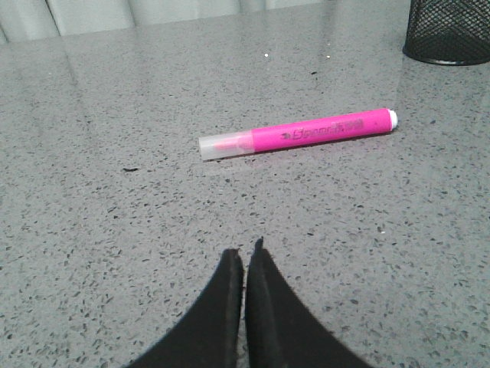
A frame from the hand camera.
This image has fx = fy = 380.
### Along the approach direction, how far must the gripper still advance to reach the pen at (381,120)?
145 mm

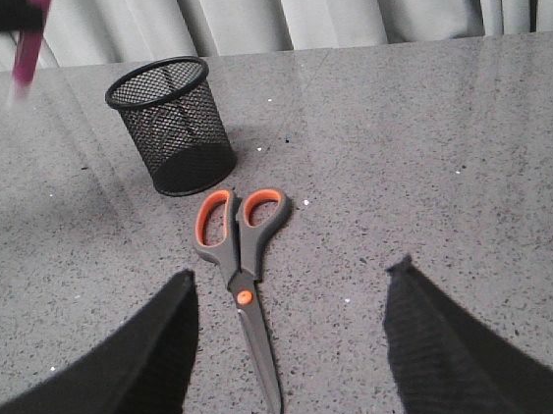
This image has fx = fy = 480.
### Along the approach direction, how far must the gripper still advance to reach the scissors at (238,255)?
205 mm

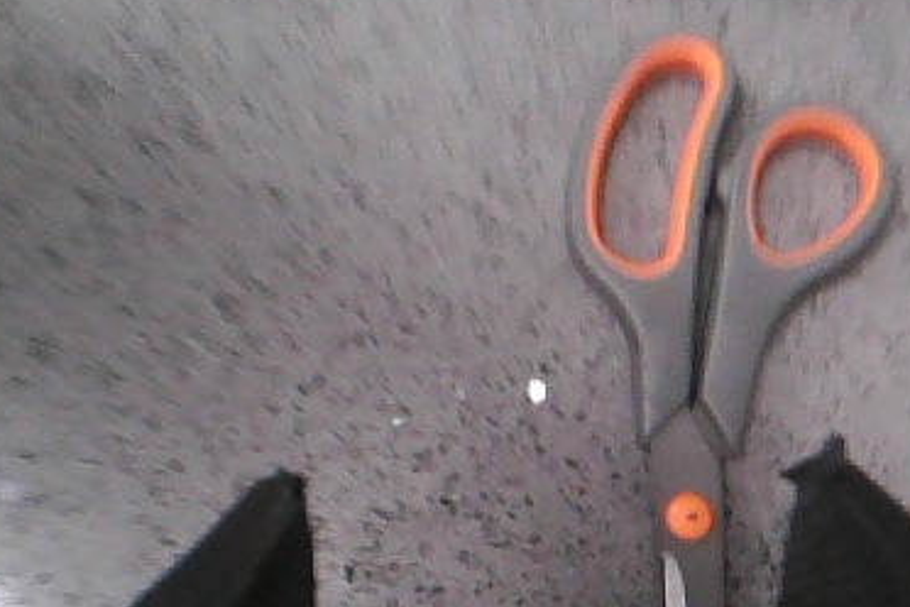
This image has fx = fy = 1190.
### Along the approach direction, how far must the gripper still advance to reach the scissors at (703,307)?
165 mm

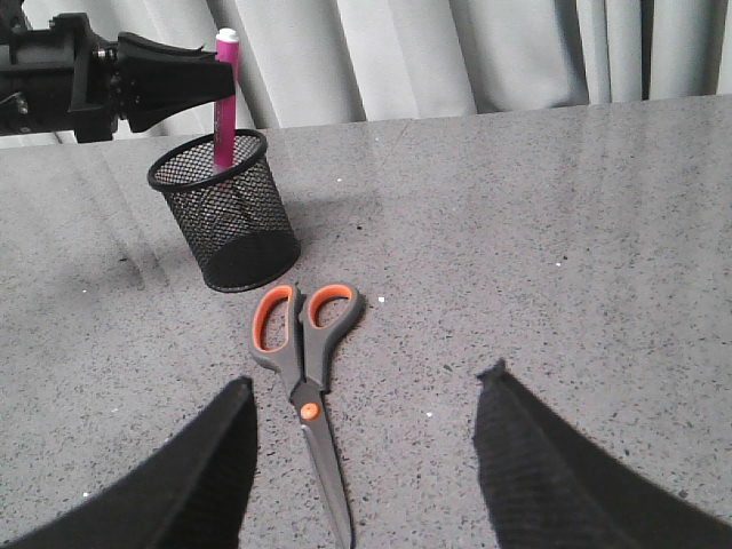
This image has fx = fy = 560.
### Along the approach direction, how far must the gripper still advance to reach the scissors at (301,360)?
204 mm

